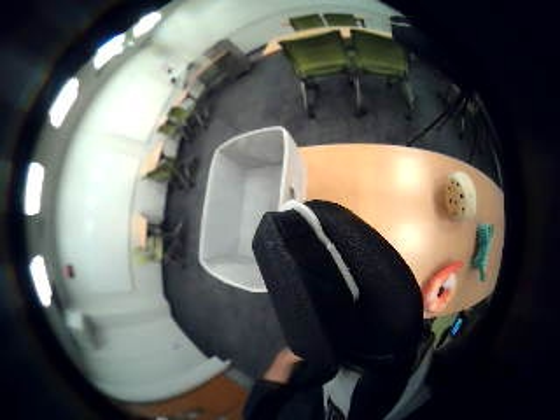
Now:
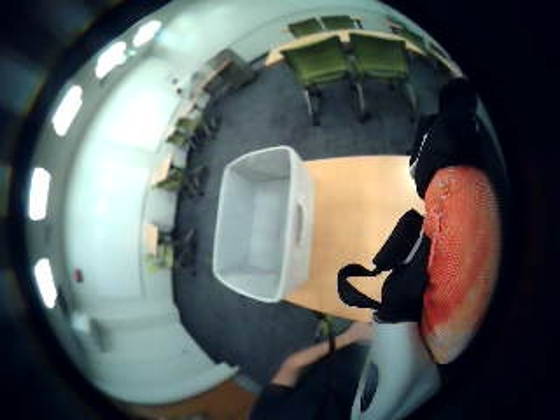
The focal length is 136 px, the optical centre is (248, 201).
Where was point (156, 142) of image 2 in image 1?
[147, 132]
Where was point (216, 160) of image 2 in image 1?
[207, 150]
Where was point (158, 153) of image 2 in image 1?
[148, 142]
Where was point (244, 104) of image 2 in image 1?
[238, 94]
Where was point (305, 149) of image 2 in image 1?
[299, 140]
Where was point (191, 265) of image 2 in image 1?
[180, 257]
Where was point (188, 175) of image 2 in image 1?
[178, 166]
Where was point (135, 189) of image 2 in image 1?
[125, 180]
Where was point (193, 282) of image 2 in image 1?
[183, 275]
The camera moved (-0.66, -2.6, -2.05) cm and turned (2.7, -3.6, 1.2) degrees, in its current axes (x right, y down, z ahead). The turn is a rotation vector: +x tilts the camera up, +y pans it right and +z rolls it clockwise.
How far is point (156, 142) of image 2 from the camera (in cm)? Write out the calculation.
In image 1: (147, 132)
Lens distortion: too large to triangulate
Estimated depth ~ 230.9 cm
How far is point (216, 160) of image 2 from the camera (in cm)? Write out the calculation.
In image 1: (207, 150)
Lens distortion: small
Corrected for the turn = (207, 150) rotated by (-2.7, 3.6, -1.2) degrees = (216, 159)
Parallax in y = 159 - 160 = -1 px, too small to triangulate
Estimated depth ~ 209.1 cm
